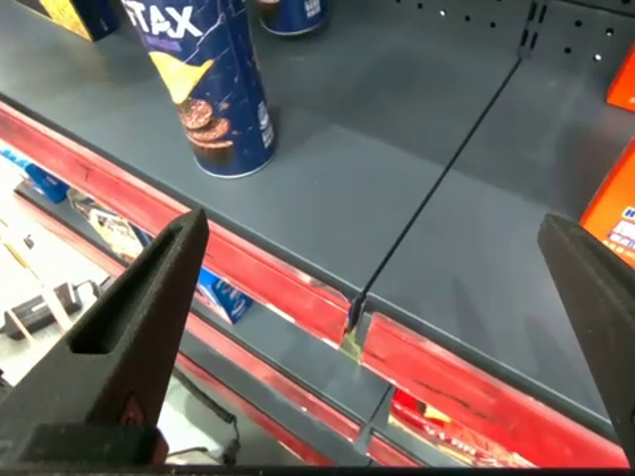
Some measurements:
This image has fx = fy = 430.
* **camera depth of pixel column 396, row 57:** 407 millimetres.
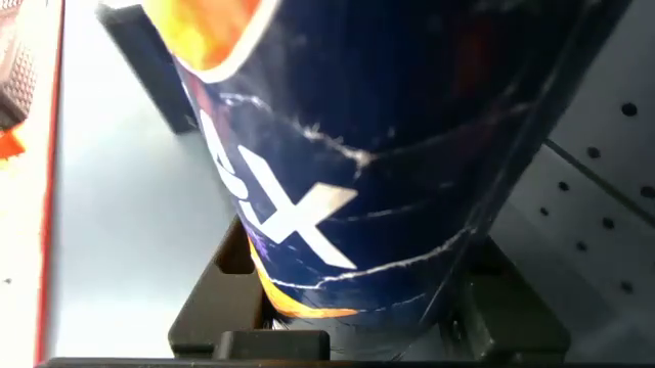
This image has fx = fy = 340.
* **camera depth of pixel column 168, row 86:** 252 millimetres.
